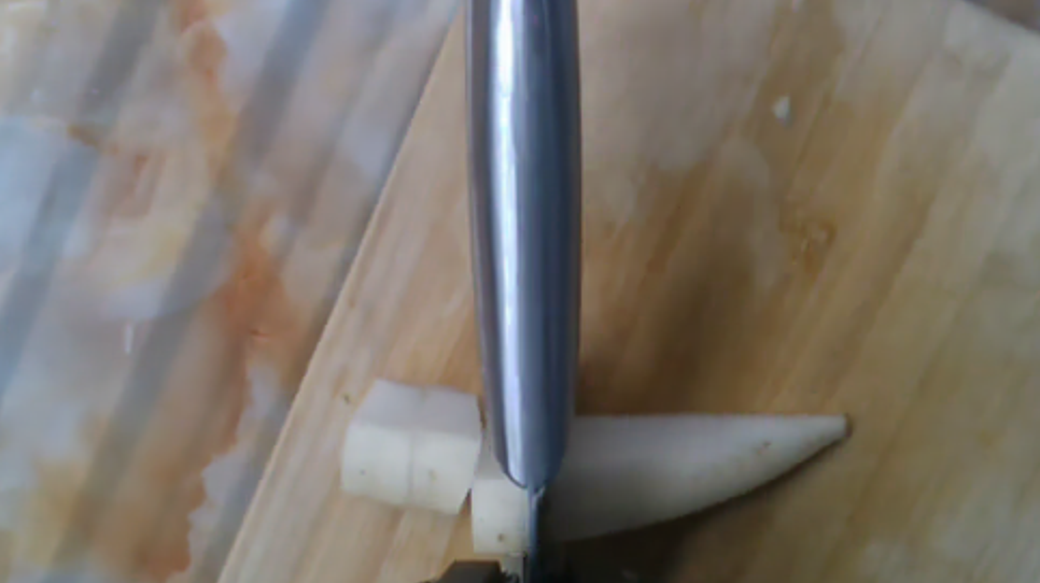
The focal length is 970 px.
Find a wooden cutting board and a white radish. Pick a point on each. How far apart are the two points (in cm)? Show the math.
Wooden cutting board: at (909, 196), depth ~ 26.7 cm
White radish: at (410, 446), depth ~ 24.2 cm
Gap in the image plane ~ 14.8 cm
Depth gap = 26.7 - 24.2 = 2.5 cm
Total distance = sqrt(gap in the image plane**2 + depth gap**2) = sqrt(14.8**2 + 2.5**2) = 15.0 cm
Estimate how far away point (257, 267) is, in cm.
27.9
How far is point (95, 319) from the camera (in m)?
0.280
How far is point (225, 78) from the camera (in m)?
0.268
